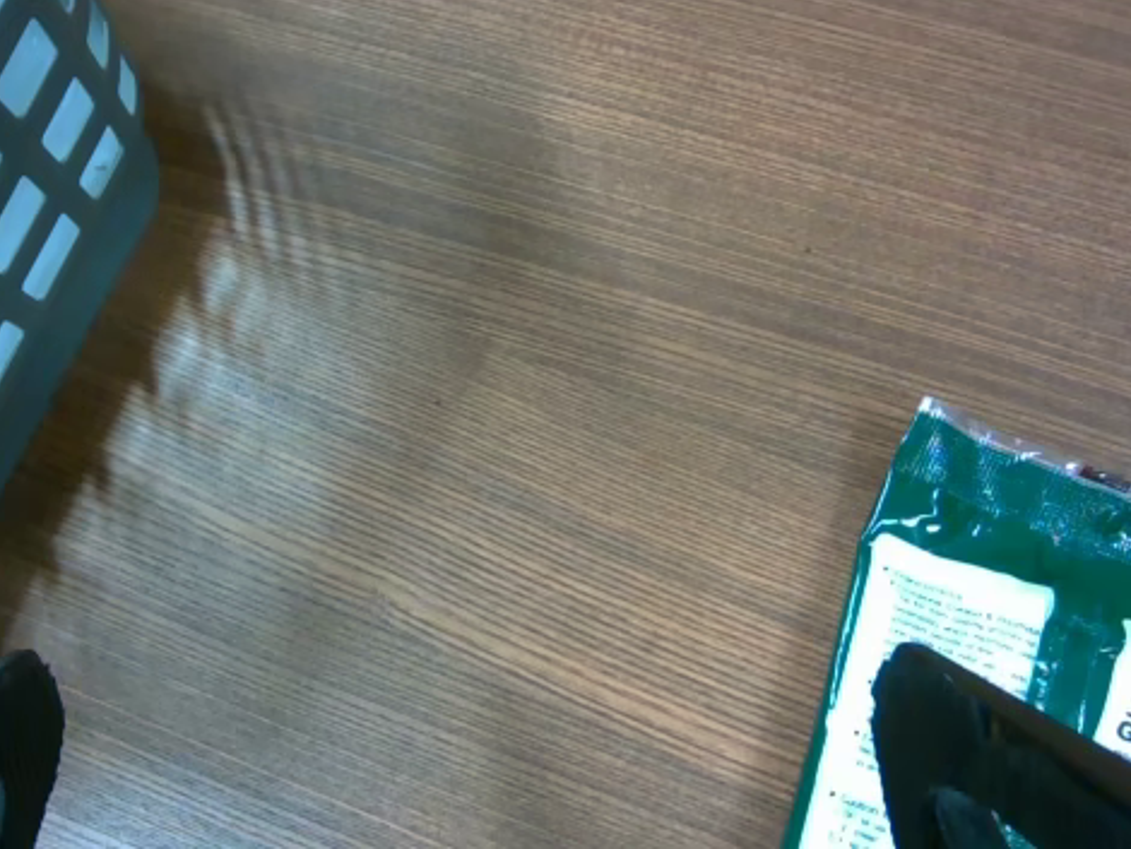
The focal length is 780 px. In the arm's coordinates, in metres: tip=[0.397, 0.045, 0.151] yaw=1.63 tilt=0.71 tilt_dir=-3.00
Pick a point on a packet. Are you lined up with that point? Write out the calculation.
Packet: at (1040, 568)
Where the gripper would land, going straight down: (498, 648)
Offset right in the picture ≈ 0.164 m
Offset up in the picture ≈ 0.024 m
Picture right, in the arm's axes = (cos(yaw), sin(yaw)) = (cos(1.63), sin(1.63)) = (-0.059, 0.998)
Picture up, in the arm's axes = (-sin(yaw), cos(yaw)) = (-0.998, -0.059)
Move = offset right · picture right + offset up · picture up = 0.164 · (-0.059, 0.998) + 0.024 · (-0.998, -0.059) = (-0.034, 0.162) m
Target = tip + move = (0.397, 0.045) + (-0.034, 0.162) = (0.363, 0.207) m
Distance to move = √((-0.034)² + 0.162²) = 0.166 m
Lined up (within 0.02 m)? 0.166 ≥ 0.02, so no
